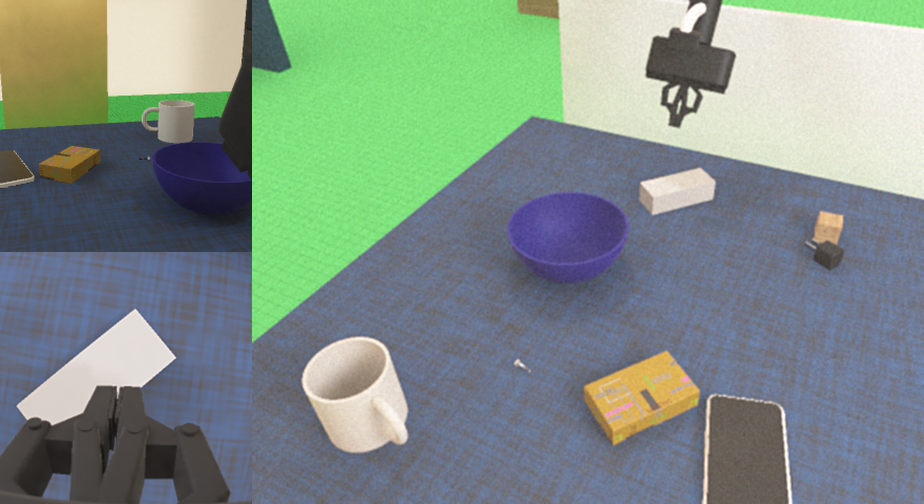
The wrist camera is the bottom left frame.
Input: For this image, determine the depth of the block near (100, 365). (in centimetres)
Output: 19.5
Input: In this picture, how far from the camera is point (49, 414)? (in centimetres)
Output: 19.4
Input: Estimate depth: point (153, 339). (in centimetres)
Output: 19.7
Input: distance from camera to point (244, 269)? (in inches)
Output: 9.1
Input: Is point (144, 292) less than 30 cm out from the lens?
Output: yes
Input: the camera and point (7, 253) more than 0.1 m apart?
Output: yes
